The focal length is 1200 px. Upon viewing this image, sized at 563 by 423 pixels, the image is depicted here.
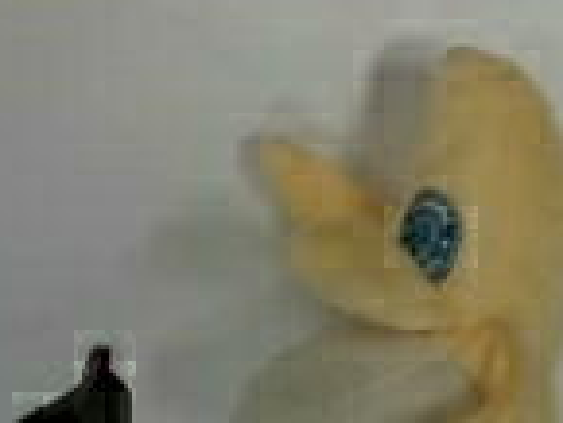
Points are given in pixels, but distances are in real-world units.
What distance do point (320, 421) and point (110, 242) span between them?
6.1 cm

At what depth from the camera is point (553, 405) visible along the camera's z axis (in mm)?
272

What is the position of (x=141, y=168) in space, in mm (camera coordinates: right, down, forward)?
(-31, -9, 266)

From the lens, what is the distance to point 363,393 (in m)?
0.27

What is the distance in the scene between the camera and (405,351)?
0.867 feet

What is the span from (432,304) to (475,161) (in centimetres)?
3.2

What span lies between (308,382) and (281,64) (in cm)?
7.1

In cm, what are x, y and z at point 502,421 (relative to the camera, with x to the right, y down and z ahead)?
(4.7, 4.5, 26.3)

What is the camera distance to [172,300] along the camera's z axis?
26.5cm

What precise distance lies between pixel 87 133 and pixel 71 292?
0.04m

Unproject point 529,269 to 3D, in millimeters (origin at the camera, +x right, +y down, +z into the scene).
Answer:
(53, 13, 265)

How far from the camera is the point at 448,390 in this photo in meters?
0.26

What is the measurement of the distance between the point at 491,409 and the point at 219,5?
0.11 meters

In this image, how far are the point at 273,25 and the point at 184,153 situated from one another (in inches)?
1.37

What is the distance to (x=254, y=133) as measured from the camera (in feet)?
0.87

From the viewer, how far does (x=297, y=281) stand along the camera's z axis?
0.27 m

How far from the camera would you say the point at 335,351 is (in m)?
0.27

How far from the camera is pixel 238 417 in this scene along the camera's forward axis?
0.26 meters
